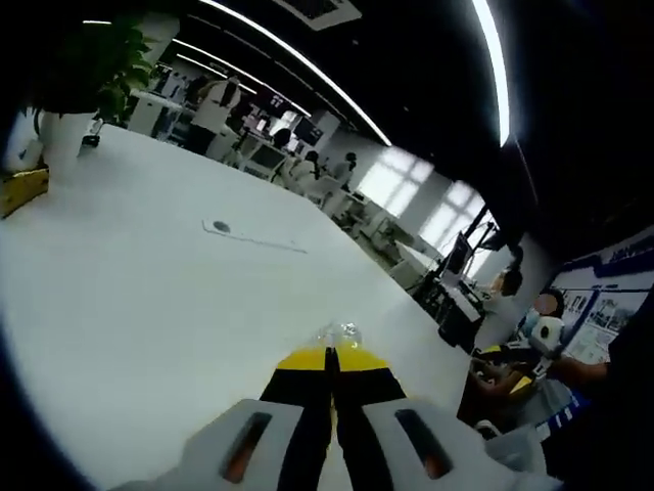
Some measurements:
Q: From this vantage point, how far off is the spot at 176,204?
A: 37.3 cm
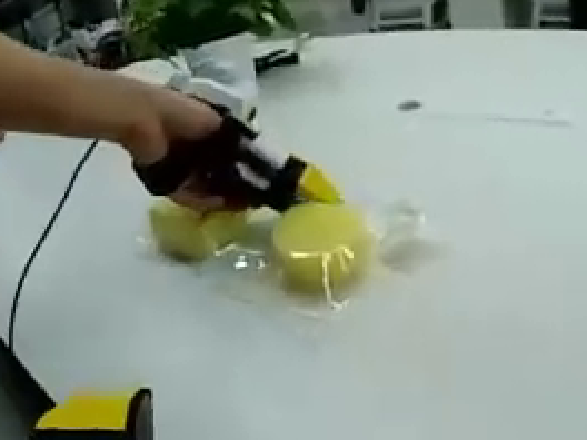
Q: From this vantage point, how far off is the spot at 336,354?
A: 30.8 cm
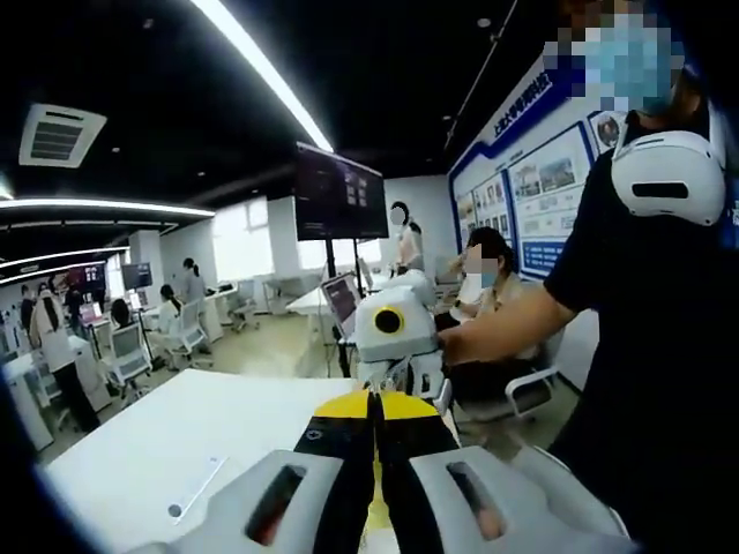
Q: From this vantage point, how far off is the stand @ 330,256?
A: 106.6 cm
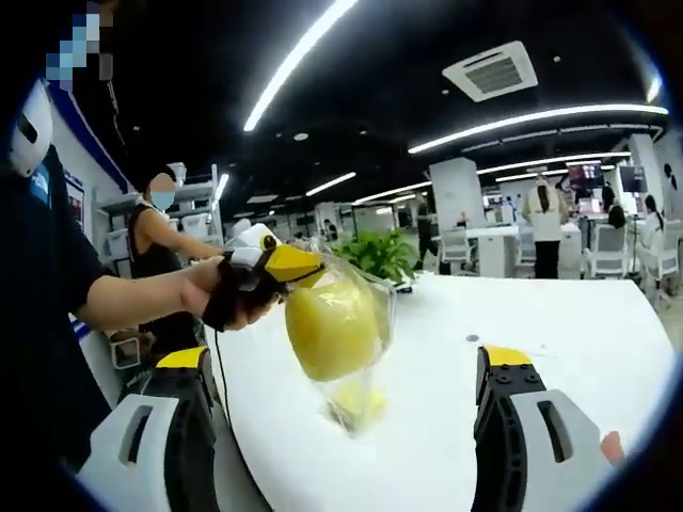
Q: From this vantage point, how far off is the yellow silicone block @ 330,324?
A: 14.6 cm
